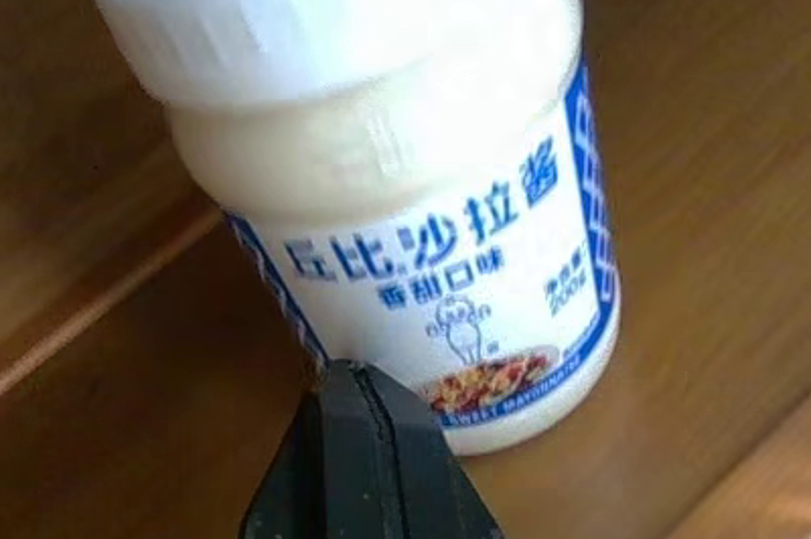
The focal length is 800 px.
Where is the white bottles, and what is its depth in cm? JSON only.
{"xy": [382, 146], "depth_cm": 9.5}
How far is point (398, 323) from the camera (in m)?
0.119
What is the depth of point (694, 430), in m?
0.138
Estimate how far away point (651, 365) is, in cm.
14.8
